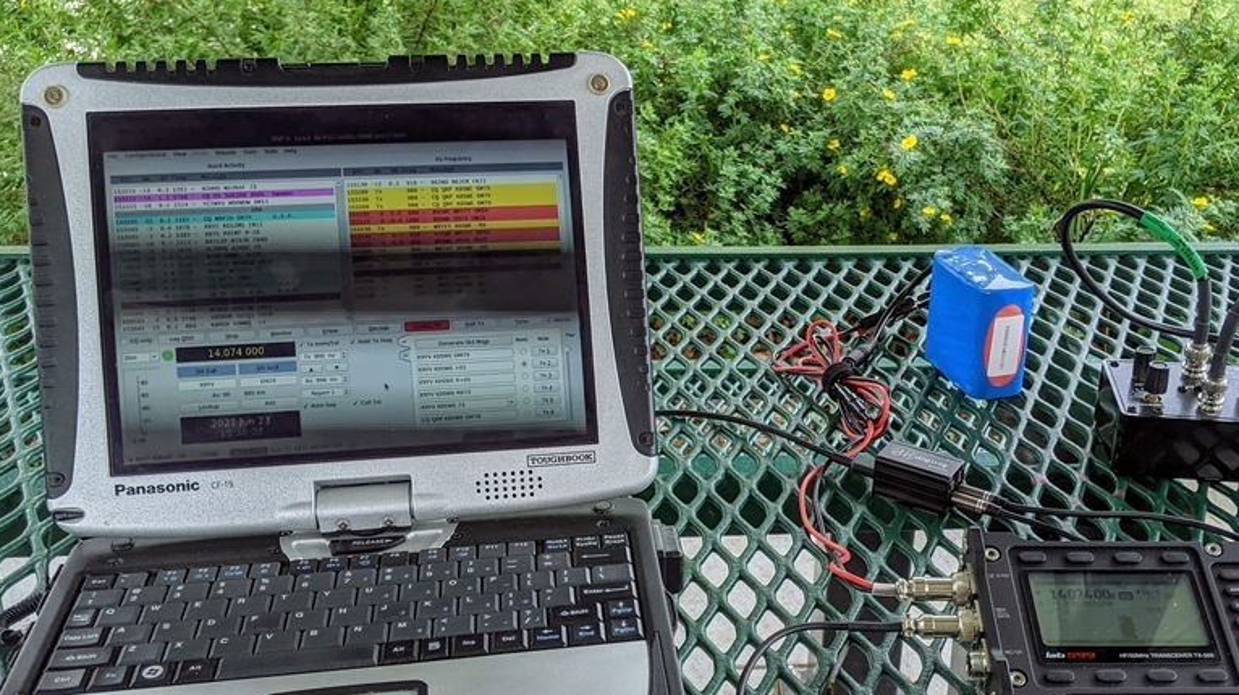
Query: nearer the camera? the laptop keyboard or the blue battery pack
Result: laptop keyboard
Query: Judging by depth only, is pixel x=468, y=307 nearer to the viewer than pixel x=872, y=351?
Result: yes
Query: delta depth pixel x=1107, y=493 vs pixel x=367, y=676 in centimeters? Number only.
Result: 16.0
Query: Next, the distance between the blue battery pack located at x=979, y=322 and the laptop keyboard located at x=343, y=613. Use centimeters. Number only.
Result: 35.6
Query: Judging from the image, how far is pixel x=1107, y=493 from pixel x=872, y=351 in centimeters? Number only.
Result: 16.1
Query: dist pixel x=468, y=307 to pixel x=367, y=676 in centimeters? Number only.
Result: 16.7
